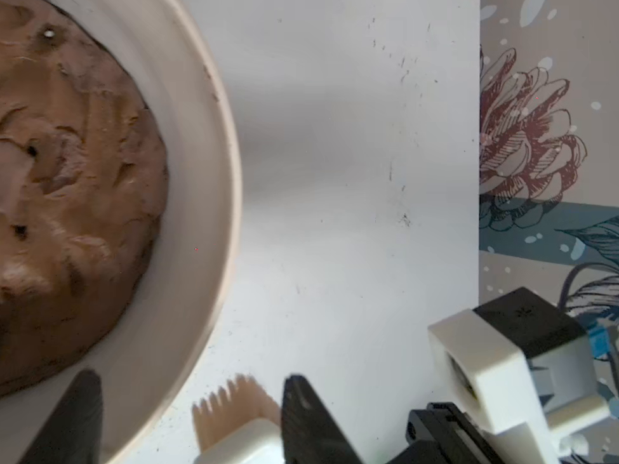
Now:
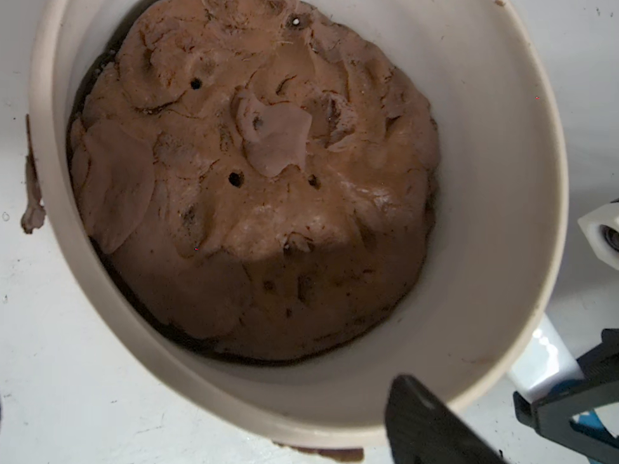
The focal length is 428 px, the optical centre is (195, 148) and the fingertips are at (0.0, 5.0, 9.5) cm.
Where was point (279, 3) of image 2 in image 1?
[28, 10]
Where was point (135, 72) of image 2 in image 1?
out of view
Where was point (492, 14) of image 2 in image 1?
[209, 105]
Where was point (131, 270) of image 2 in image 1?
out of view
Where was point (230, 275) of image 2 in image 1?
out of view
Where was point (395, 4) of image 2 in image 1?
[142, 51]
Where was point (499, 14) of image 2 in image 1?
[214, 107]
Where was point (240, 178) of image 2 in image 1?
out of view
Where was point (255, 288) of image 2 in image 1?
out of view
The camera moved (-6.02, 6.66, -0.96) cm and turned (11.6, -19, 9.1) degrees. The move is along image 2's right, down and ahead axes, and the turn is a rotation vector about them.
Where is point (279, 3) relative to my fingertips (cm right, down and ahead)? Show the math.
Match in image 1: (28, 10)
Lens distortion: small
Corrected for the turn = (28, 10) rotated by (-11.6, 19, -9.1) degrees = (170, 122)
Shift in y = 122 - 3 = 119 px
Pixels from centre = 122 - 148 = -26 px
Depth = (focal length * move down - pixels from centre * move ahead) / shift = (428 * 6.66 - (-26) * (-0.96)) / 119 = (2850.48 - 24.96) / 119 = 2825.52 / 119 = 23.7 cm
Right of the camera: about 4.7 cm
Down from the camera: about -7.5 cm
From the fingertips = (right, down, depth) - fingertips = (4.7, -7.5, 23.7) - (0.0, 5.0, 9.5) = (4.7, -12.5, 14.2) cm
Between the fingers? no
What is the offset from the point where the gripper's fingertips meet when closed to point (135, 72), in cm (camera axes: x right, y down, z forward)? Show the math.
Match in image 1: out of view, so can't triangulate
Depth: about 20.7 cm
Right of the camera: about -2.9 cm
Down from the camera: about -3.4 cm
From the fingertips = (right, down, depth) - fingertips = (-2.9, -3.4, 20.7) - (0.0, 5.0, 9.5) = (-2.9, -8.4, 11.2) cm
Between the fingers? no
